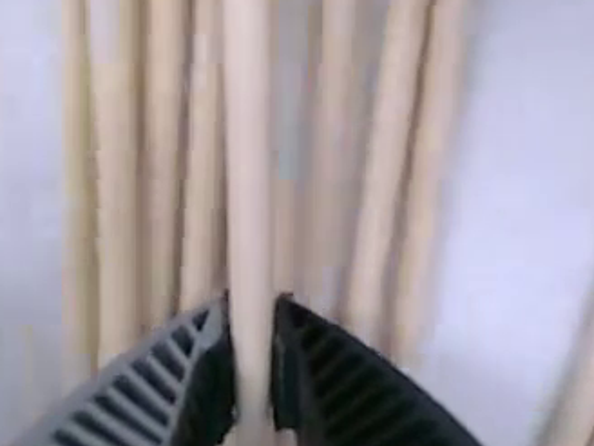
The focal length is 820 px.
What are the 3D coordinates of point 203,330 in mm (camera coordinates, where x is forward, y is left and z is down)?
(120, 14, 16)

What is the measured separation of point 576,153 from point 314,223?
4.2 cm

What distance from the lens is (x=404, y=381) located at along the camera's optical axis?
0.360ft

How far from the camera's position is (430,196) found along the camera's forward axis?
0.126 m

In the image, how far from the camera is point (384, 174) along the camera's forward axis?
0.408 ft

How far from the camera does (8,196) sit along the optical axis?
0.131 metres

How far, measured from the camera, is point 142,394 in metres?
0.106

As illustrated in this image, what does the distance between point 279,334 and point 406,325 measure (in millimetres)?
25

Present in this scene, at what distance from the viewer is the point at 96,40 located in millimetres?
119

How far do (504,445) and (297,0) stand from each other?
3.40 inches

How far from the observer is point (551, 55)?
0.117 m

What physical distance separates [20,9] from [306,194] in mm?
51

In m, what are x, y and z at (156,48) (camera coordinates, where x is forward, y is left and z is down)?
(0.121, 0.021, -0.026)

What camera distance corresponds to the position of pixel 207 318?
12.3 centimetres

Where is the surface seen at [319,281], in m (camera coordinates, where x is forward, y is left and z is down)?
(0.134, -0.004, 0.010)

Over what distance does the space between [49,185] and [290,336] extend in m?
0.046

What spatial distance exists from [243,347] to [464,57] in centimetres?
5.4

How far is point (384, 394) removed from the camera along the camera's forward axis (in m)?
0.108
